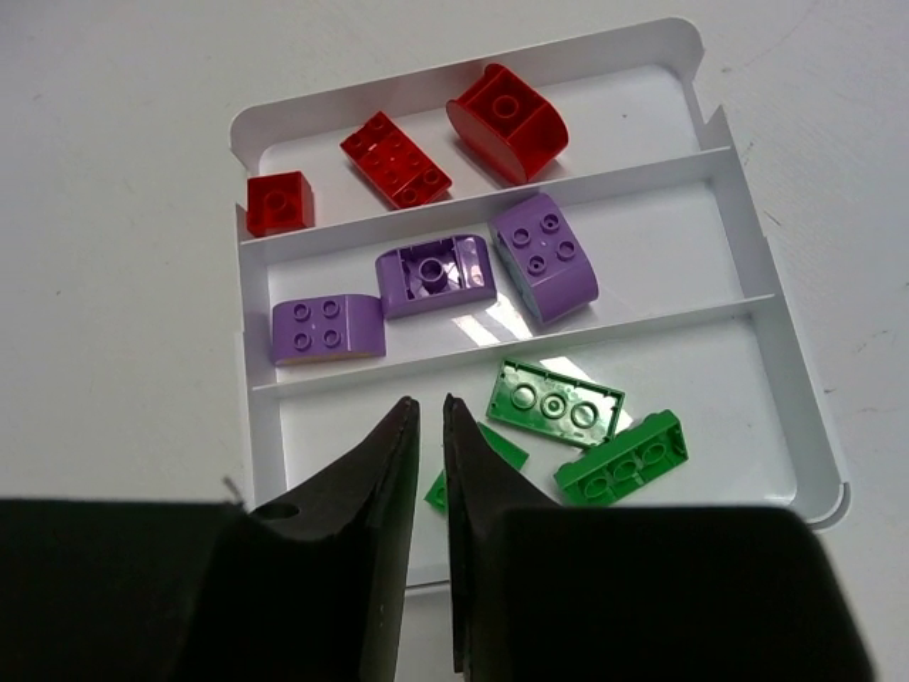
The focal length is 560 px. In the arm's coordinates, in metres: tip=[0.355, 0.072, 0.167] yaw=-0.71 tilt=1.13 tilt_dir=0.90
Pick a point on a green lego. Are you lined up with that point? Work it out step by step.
Green lego: at (617, 468)
Where the gripper would land if it went straight down: (466, 449)
Error right in the picture ≈ 0.073 m
Error up in the picture ≈ -0.011 m
Picture right, in the arm's axes = (cos(yaw), sin(yaw)) = (cos(-0.71), sin(-0.71)) = (0.758, -0.652)
Picture up, in the arm's axes = (-sin(yaw), cos(yaw)) = (0.652, 0.758)
Move = error right · picture right + error up · picture up = 0.073 · (0.758, -0.652) + (-0.011) · (0.652, 0.758) = (0.048, -0.056) m
Target = tip + move = (0.355, 0.072) + (0.048, -0.056) = (0.403, 0.016) m
Distance to move = √(0.048² + (-0.056)²) = 0.074 m
Lined up (within 0.02 m)? 0.074 ≥ 0.02, so no
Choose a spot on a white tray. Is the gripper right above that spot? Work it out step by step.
White tray: at (689, 330)
Where the gripper would land if it went straight down: (466, 449)
Error right in the picture ≈ 0.119 m
Error up in the picture ≈ 0.061 m
Picture right, in the arm's axes = (cos(yaw), sin(yaw)) = (cos(-0.71), sin(-0.71)) = (0.758, -0.652)
Picture up, in the arm's axes = (-sin(yaw), cos(yaw)) = (0.652, 0.758)
Move = error right · picture right + error up · picture up = 0.119 · (0.758, -0.652) + 0.061 · (0.652, 0.758) = (0.130, -0.031) m
Target = tip + move = (0.355, 0.072) + (0.130, -0.031) = (0.485, 0.041) m
Distance to move = √(0.130² + (-0.031)²) = 0.134 m
Lined up (within 0.02 m)? 0.134 ≥ 0.02, so no
